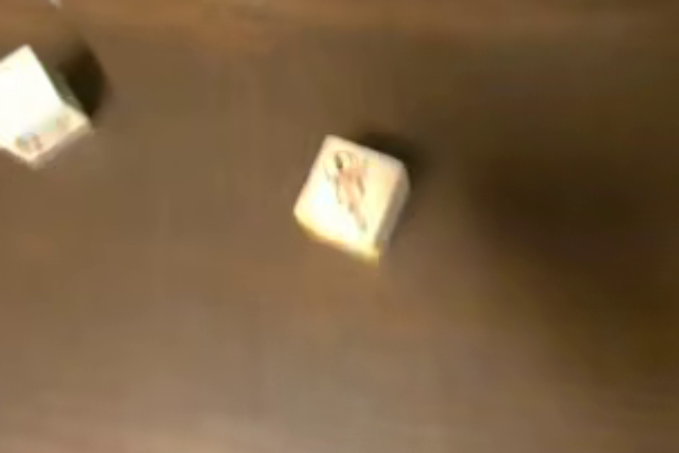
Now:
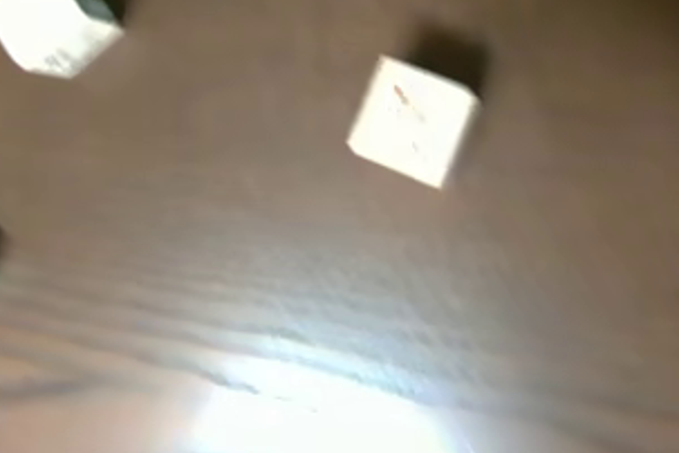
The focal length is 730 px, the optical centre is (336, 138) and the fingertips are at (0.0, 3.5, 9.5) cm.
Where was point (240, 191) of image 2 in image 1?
[186, 269]
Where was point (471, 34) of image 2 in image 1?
[402, 131]
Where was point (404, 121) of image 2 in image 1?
[345, 191]
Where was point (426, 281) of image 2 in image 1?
[359, 351]
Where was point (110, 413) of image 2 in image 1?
out of view
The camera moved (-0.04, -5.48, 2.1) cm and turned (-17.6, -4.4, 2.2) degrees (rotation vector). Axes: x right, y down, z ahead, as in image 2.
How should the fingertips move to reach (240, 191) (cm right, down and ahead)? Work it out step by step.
Match in image 1: (186, 269)
Lens distortion: small
Without the rotation = (186, 269) rotated by (17.6, 4.4, -2.2) degrees = (246, 47)
Disparity in y = 47 − 191 = -144 px
Pixels from centre = 47 − 138 = -91 px
Depth = (focal length × move down − pixels from centre × move ahead) / disparity = (730 × (-5.48) − (-91) × 2.1) / (-144) = (-4000.4 − (-191.1)) / (-144) = -3809.3 / (-144) = 26.5 cm
Right of the camera = (x − centre x) × depth / focal length = (240 − 336) × 26.5 / 730 = -3.5 cm
Down from the camera = (y − centre y) × depth / focal length = (191 − 138) × 26.5 / 730 = 1.9 cm
From the fingertips = (right, down, depth) − fingertips = (-3.5, 1.9, 26.5) − (0.0, 3.5, 9.5) = (-3.5, -1.6, 17.0) cm
Would the fingertips close on that exact spot? no
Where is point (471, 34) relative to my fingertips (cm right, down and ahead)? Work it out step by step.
Match in image 1: (402, 131)
Lens distortion: small
Without the rotation = (402, 131) rotated by (17.6, 4.4, -2.2) degrees = (460, -107)
Disparity in y = -107 − 34 = -141 px
Pixels from centre = -107 − 138 = -245 px
Depth = (focal length × move down − pixels from centre × move ahead) / disparity = (730 × (-5.48) − (-245) × 2.1) / (-141) = (-4000.4 − (-514.5)) / (-141) = -3485.9 / (-141) = 24.7 cm
Right of the camera = (x − centre x) × depth / focal length = (471 − 336) × 24.7 / 730 = 4.6 cm
Down from the camera = (y − centre y) × depth / focal length = (34 − 138) × 24.7 / 730 = -3.5 cm
From the fingertips = (right, down, depth) − fingertips = (4.6, -3.5, 24.7) − (0.0, 3.5, 9.5) = (4.6, -7.0, 15.2) cm
Would the fingertips close on that exact spot? no
